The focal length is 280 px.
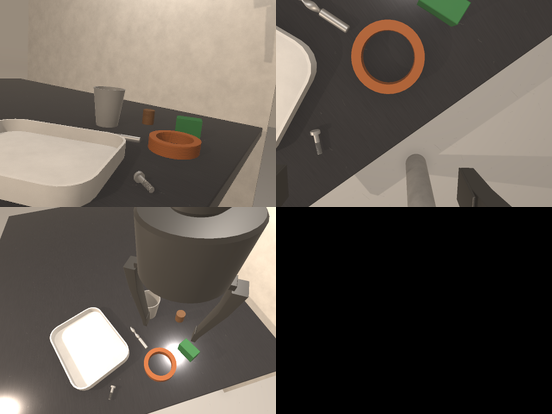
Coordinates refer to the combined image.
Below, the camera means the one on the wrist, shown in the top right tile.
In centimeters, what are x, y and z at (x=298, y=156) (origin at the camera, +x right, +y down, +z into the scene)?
(-18.5, 8.6, 44.5)

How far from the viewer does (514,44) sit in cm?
42.5

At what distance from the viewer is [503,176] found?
1264mm

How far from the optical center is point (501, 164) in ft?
4.108

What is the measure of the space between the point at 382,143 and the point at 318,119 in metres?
0.107

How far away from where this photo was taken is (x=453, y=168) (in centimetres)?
124.5

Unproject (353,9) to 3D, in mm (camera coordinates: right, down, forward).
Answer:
(-87, -135, 403)

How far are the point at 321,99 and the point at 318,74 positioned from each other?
0.125 feet

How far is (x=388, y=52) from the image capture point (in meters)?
0.419

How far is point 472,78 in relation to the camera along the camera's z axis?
0.433 meters

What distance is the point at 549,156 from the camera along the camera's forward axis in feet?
4.115

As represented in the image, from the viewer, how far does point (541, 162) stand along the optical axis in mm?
1259

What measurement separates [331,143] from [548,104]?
1.031 metres

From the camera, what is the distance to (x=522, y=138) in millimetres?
1231

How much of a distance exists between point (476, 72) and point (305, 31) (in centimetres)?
26.1

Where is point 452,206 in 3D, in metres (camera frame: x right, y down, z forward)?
(0.173, 0.466, 1.283)
